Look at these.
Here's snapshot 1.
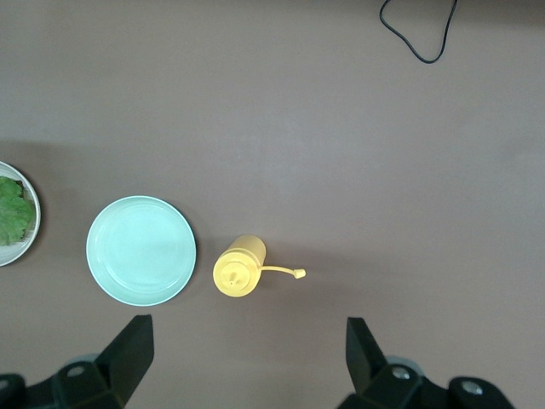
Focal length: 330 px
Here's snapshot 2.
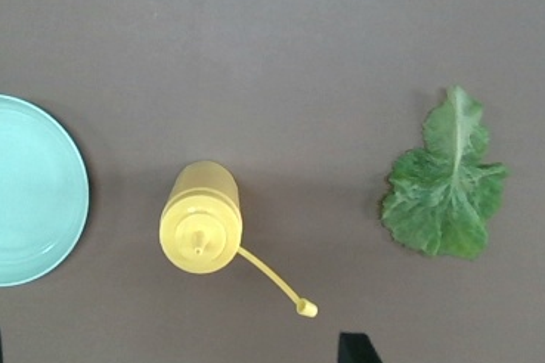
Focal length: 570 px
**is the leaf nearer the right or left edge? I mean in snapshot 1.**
Left.

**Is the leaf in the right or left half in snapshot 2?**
Right.

